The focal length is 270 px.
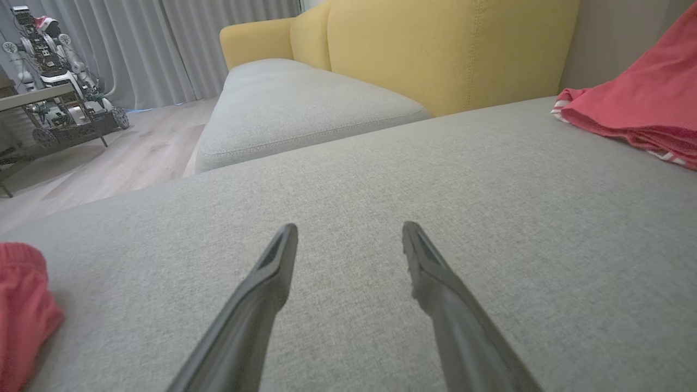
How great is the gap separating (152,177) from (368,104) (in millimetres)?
1275

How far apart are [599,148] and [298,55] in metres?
2.31

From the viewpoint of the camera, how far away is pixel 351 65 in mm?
1164

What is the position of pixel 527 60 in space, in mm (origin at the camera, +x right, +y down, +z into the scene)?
(405, -286, 583)

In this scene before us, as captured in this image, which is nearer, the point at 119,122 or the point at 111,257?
the point at 111,257

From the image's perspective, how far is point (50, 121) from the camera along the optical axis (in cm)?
201.6

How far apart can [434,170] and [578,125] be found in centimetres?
20.4

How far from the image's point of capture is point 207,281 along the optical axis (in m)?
0.17

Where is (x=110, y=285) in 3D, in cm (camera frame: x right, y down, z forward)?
(-16.6, 6.9, 18.0)

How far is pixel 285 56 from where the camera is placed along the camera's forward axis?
7.996 feet

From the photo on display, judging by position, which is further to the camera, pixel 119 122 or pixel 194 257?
pixel 119 122

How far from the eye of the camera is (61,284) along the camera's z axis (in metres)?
0.19

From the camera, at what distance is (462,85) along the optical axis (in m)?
0.59

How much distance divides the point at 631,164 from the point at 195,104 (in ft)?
11.54

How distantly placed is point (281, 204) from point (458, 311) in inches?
7.65

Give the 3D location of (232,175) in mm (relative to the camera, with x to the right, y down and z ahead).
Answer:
(-138, -16, 320)

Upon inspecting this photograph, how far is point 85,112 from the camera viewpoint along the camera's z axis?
6.890 feet

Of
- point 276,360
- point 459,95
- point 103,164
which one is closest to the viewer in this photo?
point 276,360

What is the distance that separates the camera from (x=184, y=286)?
17.2cm

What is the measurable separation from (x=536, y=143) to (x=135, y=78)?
393.1cm

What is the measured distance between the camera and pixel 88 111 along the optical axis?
2.11m

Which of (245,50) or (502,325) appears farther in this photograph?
(245,50)

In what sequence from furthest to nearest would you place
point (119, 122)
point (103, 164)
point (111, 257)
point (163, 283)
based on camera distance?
point (119, 122) > point (103, 164) > point (111, 257) > point (163, 283)
